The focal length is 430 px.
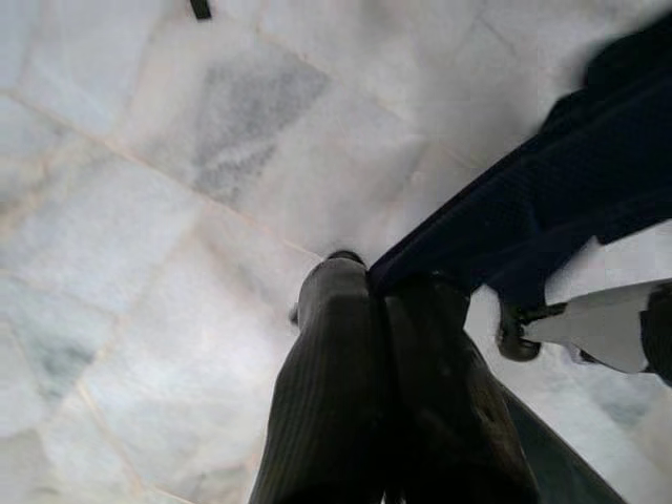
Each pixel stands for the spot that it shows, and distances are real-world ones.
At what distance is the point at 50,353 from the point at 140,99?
40.5 cm

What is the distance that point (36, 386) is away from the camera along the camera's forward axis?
64.7cm

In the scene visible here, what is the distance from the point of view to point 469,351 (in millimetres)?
64

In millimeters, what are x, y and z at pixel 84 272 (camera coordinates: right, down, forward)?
(-381, 32, 635)

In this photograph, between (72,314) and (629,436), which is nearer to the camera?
(72,314)

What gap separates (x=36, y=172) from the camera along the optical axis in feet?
2.018

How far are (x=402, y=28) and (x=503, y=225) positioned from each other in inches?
25.86

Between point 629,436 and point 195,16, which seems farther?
point 629,436

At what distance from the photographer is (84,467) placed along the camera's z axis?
66.6 cm

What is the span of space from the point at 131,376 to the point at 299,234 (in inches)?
13.36

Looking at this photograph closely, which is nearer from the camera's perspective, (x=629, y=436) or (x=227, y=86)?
(x=227, y=86)

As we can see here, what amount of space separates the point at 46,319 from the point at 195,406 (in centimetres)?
25.9

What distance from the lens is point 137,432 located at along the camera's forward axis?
26.14 inches

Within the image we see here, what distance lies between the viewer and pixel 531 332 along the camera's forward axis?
601 millimetres

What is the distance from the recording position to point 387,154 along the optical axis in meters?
0.651

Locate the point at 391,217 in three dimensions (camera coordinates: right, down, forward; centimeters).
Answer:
(8.0, -5.2, 66.1)

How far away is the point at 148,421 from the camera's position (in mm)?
663

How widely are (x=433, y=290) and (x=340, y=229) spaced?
58.5cm

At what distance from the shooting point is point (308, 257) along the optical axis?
65.6 cm

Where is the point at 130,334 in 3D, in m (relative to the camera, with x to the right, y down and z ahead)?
(-0.318, 0.127, 0.648)

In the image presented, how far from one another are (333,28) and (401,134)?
185 millimetres
